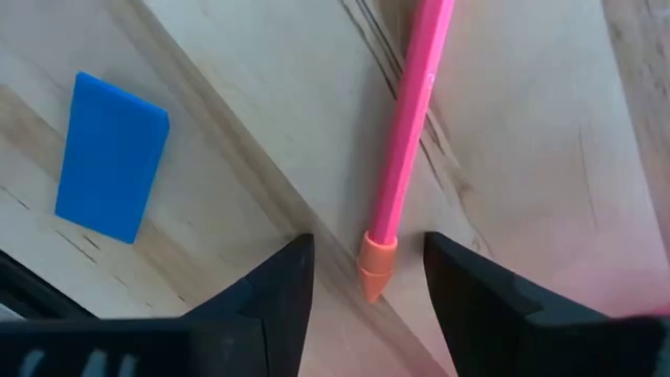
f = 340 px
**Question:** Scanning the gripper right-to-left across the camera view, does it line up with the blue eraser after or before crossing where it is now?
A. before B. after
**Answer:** B

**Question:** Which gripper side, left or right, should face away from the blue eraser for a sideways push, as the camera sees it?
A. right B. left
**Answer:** A

